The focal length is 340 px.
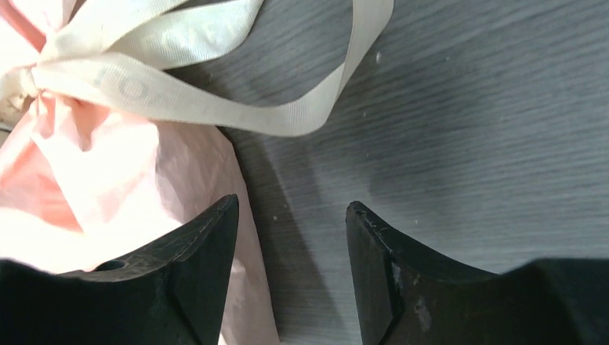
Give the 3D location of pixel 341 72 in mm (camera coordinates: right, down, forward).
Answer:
(16, -43, 147)

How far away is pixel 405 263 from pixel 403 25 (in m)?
0.094

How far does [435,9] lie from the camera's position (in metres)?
0.123

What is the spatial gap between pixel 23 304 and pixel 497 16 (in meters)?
0.142

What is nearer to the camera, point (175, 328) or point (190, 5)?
point (175, 328)

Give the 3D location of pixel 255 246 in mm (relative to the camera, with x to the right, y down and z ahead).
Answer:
(-27, 40, 183)

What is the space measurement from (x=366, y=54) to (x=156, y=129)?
95 mm

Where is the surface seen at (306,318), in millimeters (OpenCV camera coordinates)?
(1, 90, 209)

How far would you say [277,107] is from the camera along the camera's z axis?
171 millimetres

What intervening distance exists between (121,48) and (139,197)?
0.071 m

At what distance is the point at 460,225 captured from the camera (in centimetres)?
14.3

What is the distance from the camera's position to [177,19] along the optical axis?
0.509 feet

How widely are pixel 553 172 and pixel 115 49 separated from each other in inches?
7.39

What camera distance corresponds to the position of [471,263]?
146mm

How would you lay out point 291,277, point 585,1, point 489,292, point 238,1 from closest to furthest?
1. point 489,292
2. point 585,1
3. point 238,1
4. point 291,277

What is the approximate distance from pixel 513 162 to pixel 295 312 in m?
0.150

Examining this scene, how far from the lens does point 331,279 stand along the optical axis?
0.620 ft

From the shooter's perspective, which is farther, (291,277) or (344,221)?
(291,277)

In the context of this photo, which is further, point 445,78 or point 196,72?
point 196,72

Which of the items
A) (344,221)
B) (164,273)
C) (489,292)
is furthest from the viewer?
(344,221)

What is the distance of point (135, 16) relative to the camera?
5.64 inches

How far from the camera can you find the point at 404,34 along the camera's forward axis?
131 millimetres

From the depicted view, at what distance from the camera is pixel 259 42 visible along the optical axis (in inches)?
6.49
